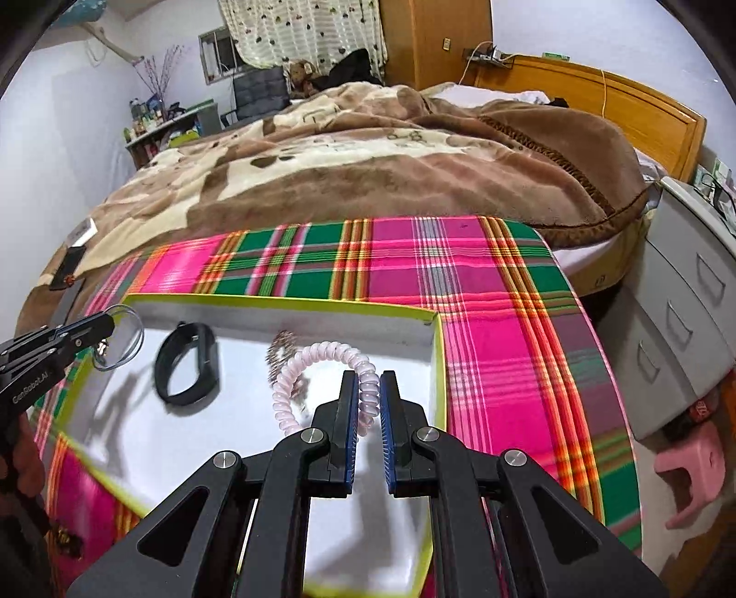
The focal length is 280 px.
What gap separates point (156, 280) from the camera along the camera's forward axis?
26.4cm

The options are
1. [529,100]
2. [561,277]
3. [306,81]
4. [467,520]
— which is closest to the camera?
[467,520]

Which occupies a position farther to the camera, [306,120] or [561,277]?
[306,120]

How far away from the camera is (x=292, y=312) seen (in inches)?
7.07

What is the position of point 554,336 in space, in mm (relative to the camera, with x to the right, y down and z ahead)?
(139, 20, 174)

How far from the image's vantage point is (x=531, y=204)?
415 millimetres

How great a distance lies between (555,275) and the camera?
215 millimetres

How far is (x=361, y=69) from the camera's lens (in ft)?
5.532

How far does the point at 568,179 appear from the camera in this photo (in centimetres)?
43.1

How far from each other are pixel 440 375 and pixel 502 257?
15.4 centimetres

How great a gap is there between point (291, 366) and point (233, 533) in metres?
0.092

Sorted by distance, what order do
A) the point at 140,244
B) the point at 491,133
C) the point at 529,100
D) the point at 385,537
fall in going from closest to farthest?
the point at 385,537
the point at 140,244
the point at 491,133
the point at 529,100

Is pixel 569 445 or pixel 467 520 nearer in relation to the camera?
pixel 467 520

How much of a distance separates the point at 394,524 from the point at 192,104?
2.829 meters

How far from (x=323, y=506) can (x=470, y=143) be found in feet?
2.662

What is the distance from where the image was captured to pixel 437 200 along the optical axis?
414 millimetres

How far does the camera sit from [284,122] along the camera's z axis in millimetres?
923

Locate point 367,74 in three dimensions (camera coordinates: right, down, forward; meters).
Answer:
(0.010, -1.925, 1.737)

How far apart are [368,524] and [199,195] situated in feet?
2.358

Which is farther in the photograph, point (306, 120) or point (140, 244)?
point (306, 120)

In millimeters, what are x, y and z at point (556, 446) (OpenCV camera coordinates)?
(111, 81, 124)

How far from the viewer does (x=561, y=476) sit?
11.1 centimetres

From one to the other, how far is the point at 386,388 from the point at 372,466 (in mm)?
61
